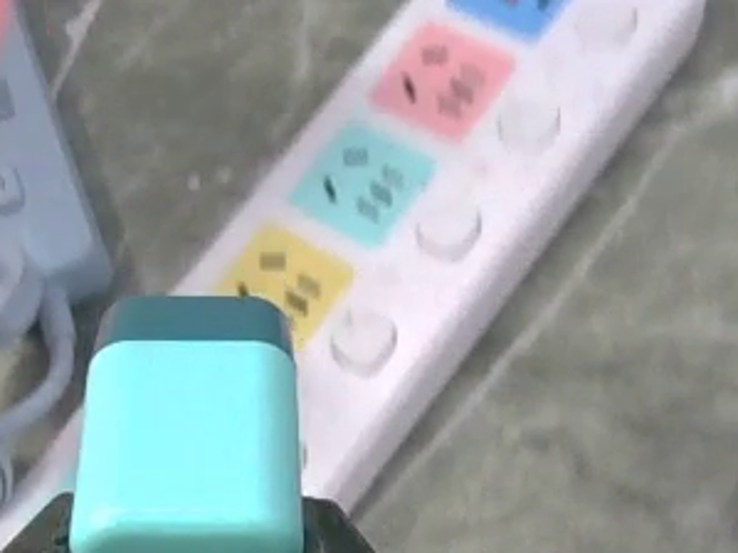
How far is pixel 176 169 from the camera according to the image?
0.376 metres

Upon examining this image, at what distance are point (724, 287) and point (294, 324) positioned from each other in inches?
5.02

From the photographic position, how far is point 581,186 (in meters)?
0.338

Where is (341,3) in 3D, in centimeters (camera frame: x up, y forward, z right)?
(9.8, 40.0, -1.1)

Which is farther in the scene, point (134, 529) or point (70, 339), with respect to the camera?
point (70, 339)

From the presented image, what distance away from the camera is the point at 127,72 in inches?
15.72

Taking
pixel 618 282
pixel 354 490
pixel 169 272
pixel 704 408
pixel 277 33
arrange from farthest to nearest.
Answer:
1. pixel 277 33
2. pixel 169 272
3. pixel 618 282
4. pixel 704 408
5. pixel 354 490

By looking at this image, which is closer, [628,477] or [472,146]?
[628,477]

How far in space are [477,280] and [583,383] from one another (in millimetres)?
46

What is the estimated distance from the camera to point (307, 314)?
12.17 inches

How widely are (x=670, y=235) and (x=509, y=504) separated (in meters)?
0.098

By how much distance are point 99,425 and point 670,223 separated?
25.4cm

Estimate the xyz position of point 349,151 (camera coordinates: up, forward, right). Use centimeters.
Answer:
(3.7, 33.3, -0.7)

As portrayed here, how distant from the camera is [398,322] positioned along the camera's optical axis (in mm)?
304

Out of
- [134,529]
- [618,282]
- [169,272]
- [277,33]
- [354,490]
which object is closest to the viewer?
[134,529]

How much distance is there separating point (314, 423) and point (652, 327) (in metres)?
0.106

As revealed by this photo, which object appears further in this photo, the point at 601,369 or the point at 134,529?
the point at 601,369

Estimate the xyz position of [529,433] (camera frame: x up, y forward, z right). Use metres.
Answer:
(-0.046, 0.316, 0.046)

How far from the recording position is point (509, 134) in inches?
12.89

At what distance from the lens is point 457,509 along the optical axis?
0.308 meters

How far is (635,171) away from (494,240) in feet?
0.214

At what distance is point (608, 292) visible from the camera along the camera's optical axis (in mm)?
334

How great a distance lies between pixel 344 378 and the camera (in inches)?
11.74
